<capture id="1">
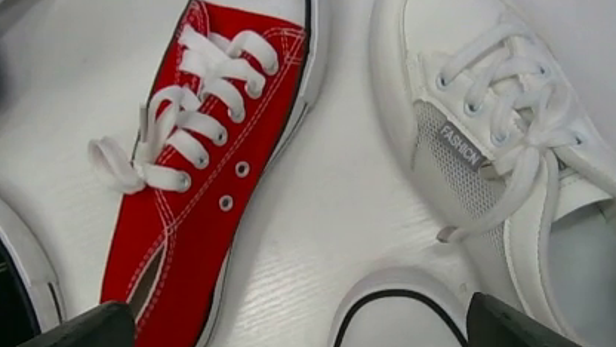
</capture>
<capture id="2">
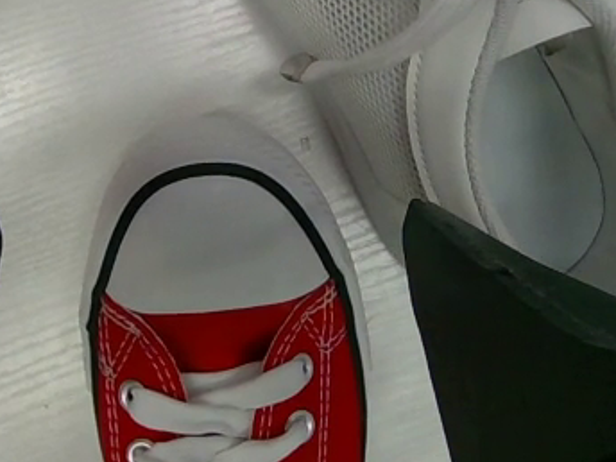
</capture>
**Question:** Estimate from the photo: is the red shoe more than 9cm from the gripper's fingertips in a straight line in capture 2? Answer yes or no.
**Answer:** No

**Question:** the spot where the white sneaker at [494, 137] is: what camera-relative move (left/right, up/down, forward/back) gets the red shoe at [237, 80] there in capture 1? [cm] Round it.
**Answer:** 12cm to the right, 3cm down, 4cm back

